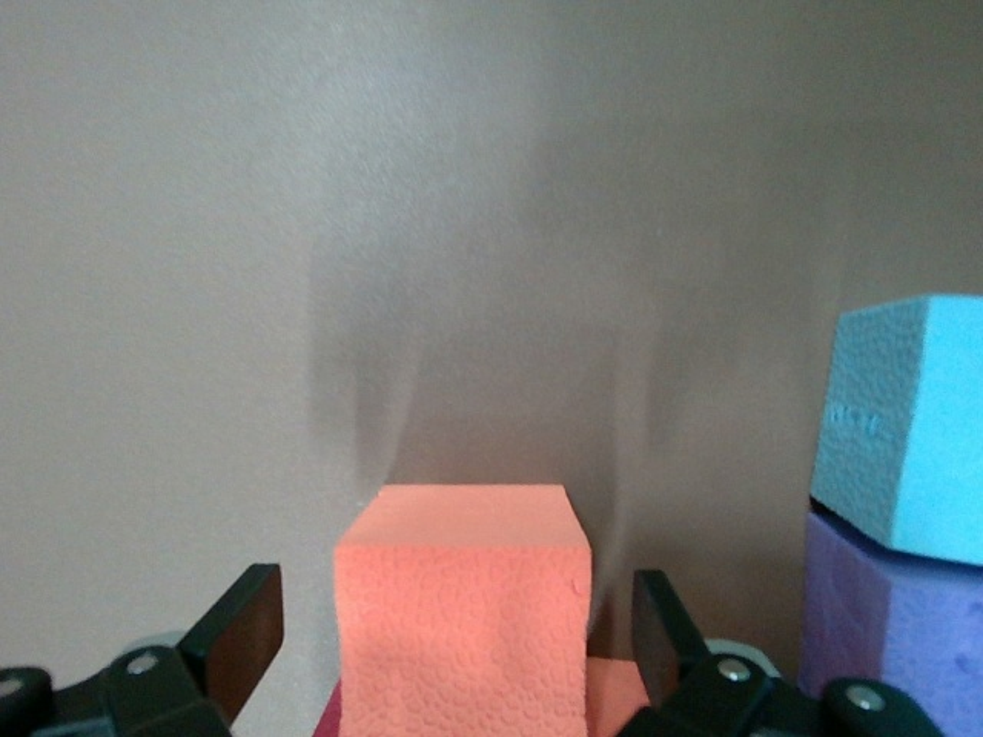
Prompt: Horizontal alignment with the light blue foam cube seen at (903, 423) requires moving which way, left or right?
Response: right

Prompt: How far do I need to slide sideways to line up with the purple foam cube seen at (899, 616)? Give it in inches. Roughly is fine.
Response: right: 4

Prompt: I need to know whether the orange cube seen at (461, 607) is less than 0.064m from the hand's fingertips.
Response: Yep.

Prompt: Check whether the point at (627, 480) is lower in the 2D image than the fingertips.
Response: Nope.

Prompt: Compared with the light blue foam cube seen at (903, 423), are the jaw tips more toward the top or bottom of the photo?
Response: Bottom.

